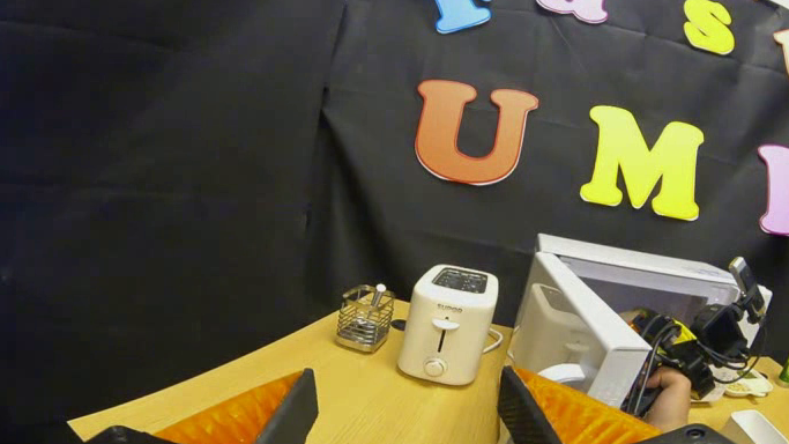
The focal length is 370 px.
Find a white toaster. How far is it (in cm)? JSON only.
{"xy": [451, 308], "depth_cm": 46.6}
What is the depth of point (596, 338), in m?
0.188
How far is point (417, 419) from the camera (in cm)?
39.4
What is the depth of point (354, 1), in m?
0.885
